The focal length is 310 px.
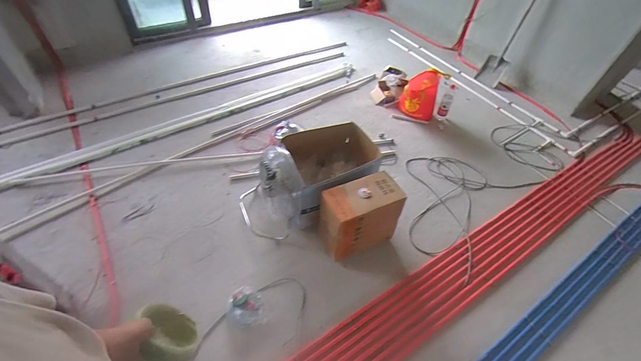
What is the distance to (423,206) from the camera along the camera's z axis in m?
2.039

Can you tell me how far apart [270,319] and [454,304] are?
96.3 centimetres

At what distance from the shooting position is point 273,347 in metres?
1.489

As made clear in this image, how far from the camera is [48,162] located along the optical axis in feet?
7.047

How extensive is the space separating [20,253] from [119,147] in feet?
2.823

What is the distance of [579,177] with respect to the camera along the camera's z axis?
7.444ft

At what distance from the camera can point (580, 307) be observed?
5.449ft

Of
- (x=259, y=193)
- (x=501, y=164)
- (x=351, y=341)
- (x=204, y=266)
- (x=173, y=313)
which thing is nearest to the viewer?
(x=173, y=313)

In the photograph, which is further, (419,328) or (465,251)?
(465,251)

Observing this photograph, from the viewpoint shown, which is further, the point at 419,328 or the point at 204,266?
the point at 204,266

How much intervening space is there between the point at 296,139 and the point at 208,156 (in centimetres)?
73.3

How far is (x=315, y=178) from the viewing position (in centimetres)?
204.0

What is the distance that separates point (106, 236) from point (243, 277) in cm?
85.0

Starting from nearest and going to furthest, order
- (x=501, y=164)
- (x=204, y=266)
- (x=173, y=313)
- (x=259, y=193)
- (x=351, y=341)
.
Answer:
(x=173, y=313) < (x=351, y=341) < (x=204, y=266) < (x=259, y=193) < (x=501, y=164)

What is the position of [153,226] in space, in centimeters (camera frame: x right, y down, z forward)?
(-101.4, 27.9, 189.1)

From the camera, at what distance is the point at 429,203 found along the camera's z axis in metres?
2.055

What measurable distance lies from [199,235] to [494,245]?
1.776 meters

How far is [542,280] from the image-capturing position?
1755 millimetres

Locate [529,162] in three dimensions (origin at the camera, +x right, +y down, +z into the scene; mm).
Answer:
(1590, -137, 2368)

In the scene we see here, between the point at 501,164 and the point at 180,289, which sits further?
the point at 501,164

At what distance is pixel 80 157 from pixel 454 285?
2.587 meters

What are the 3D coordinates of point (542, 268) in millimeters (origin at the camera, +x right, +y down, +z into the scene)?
(1290, 507, 1802)

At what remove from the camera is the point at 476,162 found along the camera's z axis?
2.333 metres
